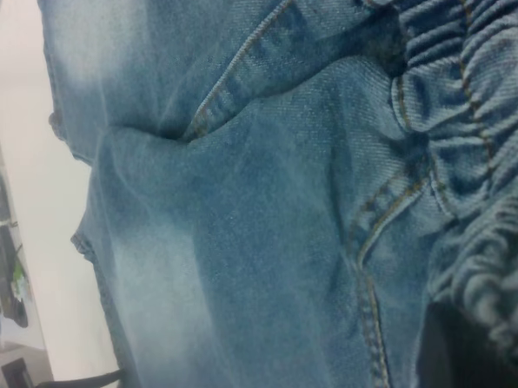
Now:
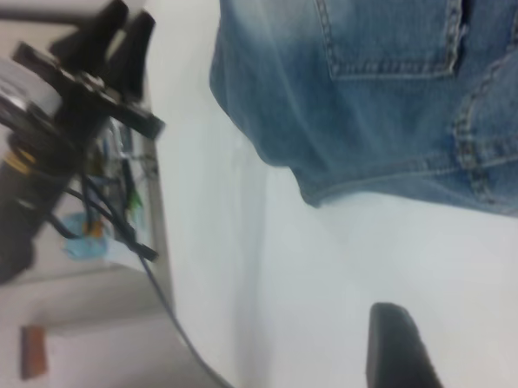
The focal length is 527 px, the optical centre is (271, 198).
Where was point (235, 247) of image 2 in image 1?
[92, 310]
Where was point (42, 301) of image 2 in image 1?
out of view
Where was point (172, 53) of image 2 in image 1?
[17, 111]
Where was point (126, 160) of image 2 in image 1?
[6, 228]
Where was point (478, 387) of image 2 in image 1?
out of view
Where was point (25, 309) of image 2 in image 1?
out of view
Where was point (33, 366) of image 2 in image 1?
out of view
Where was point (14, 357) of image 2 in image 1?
out of view
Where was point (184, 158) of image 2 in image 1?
[40, 220]
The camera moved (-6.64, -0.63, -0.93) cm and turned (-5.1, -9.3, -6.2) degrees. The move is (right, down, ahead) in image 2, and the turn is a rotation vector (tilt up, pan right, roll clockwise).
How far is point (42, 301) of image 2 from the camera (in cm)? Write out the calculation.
Same point in image 1: out of view, so can't triangulate
Estimated depth ≈ 345.5 cm
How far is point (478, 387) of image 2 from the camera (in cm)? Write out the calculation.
Same point in image 1: out of view, so can't triangulate
Estimated depth ≈ 29.6 cm
